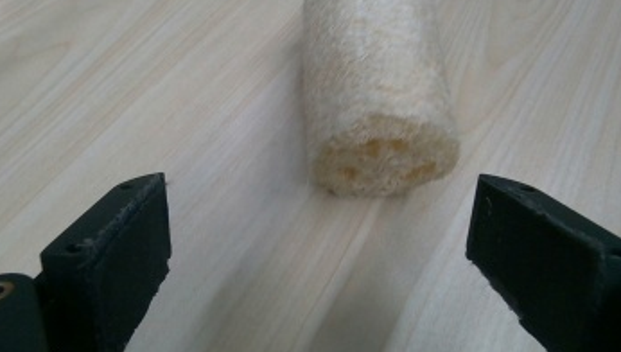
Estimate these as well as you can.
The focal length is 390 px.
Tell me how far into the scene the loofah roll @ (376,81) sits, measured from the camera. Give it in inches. Somewhere near 4.3 inches.
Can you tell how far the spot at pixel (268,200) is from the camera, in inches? 5.6 inches.
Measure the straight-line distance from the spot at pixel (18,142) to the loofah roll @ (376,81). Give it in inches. roughly 5.4 inches
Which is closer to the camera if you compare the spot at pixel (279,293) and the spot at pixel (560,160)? The nearer one is the spot at pixel (279,293).
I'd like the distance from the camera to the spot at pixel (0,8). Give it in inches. Approximately 6.8 inches.
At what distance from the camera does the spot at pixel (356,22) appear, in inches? Its depth is about 4.7 inches.
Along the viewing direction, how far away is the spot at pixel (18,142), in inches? Approximately 5.6 inches.
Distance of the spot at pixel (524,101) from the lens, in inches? 6.8 inches, roughly.
